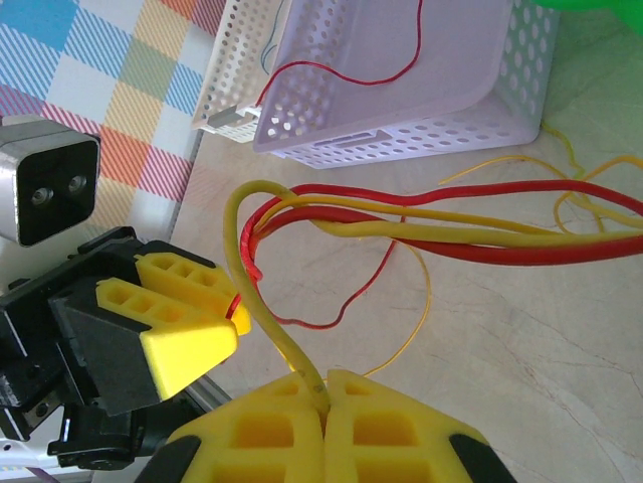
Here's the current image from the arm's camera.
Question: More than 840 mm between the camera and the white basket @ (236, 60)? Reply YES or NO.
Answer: NO

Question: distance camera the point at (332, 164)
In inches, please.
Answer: about 16.0 in

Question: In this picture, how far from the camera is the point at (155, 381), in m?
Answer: about 0.161 m

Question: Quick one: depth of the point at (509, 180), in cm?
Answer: about 27.3 cm

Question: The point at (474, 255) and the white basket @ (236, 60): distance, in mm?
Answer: about 612 mm

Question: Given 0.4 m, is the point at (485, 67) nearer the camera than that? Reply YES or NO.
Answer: YES

